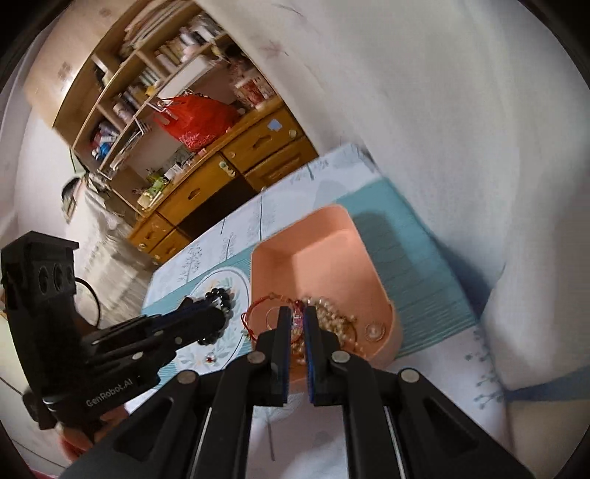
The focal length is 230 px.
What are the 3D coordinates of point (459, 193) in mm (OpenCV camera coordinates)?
(134, -50, 145)

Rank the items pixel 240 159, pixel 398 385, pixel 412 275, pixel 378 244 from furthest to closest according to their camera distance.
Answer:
pixel 240 159 → pixel 378 244 → pixel 412 275 → pixel 398 385

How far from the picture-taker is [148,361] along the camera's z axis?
87mm

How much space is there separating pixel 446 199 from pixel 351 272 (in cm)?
12.1

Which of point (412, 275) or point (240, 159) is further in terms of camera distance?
point (240, 159)

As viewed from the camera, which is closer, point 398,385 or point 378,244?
point 398,385

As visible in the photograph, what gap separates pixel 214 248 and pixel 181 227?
82.4 centimetres

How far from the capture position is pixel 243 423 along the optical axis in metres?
0.047

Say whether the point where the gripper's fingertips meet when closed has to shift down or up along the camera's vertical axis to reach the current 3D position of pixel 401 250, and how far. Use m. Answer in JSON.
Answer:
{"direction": "up", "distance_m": 0.040}

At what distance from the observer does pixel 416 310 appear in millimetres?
172

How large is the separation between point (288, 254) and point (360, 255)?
97mm

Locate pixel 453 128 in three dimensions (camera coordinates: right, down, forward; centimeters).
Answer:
(10.3, -8.2, 10.4)

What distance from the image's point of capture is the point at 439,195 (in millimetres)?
160

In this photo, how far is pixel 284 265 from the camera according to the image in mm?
292

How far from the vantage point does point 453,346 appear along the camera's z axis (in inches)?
5.34

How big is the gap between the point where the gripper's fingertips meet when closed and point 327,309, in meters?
0.091

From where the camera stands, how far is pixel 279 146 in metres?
0.872

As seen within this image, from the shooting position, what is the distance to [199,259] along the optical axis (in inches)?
17.92

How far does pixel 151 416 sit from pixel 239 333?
0.772 ft

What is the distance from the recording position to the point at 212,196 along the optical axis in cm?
100.6

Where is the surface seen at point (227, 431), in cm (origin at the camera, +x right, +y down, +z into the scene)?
(-1.8, 4.6, 4.2)

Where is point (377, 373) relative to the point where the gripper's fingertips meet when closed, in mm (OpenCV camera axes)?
(30, 9, -56)

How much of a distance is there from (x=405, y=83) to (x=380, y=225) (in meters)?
0.167

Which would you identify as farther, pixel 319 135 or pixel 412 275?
pixel 319 135

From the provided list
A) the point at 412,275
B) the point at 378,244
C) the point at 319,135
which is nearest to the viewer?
the point at 412,275

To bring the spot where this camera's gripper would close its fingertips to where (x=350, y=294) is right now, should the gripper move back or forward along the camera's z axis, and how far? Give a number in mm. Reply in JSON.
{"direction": "forward", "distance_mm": 88}

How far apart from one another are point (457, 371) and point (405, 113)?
192mm
